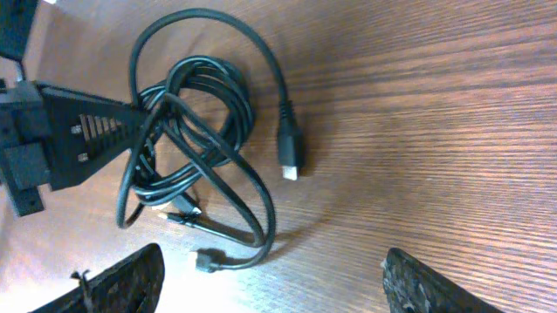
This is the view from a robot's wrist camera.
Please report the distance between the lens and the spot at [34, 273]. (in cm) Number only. 49.2
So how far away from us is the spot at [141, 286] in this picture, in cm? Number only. 7.9
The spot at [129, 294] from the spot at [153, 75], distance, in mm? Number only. 328
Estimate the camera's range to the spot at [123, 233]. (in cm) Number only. 32.6
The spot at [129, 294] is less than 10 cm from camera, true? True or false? True
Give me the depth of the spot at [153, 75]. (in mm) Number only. 348
